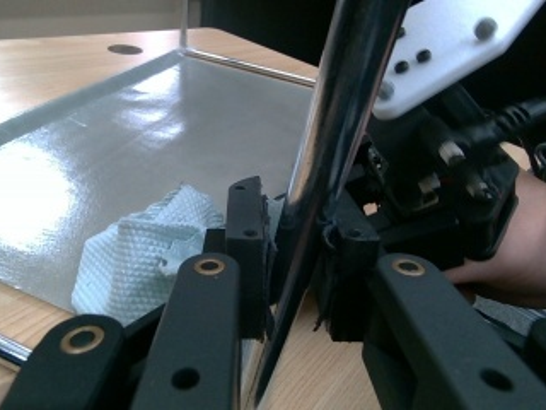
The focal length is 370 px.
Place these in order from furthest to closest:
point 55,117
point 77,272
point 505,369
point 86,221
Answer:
point 55,117
point 86,221
point 77,272
point 505,369

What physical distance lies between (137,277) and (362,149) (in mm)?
120

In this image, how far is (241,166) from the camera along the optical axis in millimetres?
316

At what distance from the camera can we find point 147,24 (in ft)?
5.702

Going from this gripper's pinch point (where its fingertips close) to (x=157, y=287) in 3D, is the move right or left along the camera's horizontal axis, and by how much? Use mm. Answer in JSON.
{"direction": "left", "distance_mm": 53}

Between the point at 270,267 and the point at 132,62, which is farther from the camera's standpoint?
the point at 132,62

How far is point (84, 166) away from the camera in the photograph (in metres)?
0.274

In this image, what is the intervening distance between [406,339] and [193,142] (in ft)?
0.986

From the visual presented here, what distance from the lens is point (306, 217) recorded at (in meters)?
0.087

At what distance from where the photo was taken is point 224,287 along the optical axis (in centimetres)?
6.7

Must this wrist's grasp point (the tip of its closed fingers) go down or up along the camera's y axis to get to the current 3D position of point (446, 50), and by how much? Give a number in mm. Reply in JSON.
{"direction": "up", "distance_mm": 55}

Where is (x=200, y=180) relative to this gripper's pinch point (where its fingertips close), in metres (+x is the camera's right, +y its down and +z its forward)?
(-0.059, -0.027, 0.175)

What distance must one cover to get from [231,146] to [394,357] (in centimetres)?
29.0

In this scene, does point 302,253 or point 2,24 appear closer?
point 302,253

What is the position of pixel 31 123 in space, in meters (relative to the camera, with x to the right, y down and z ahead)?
(-0.213, -0.072, 0.310)

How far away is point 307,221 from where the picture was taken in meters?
0.087

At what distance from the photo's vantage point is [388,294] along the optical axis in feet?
0.231

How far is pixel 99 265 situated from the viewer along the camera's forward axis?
181mm

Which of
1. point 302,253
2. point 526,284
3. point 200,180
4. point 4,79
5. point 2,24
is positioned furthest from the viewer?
point 2,24

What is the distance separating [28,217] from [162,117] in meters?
0.180

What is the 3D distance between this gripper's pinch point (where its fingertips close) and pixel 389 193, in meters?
0.060

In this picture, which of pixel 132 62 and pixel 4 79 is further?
pixel 132 62

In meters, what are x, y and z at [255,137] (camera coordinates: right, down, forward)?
(-0.018, -0.067, 0.367)

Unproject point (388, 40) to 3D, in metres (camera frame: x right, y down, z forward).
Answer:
(0.021, -0.030, 0.069)

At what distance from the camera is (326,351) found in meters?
0.187

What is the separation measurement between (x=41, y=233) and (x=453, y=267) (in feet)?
0.721
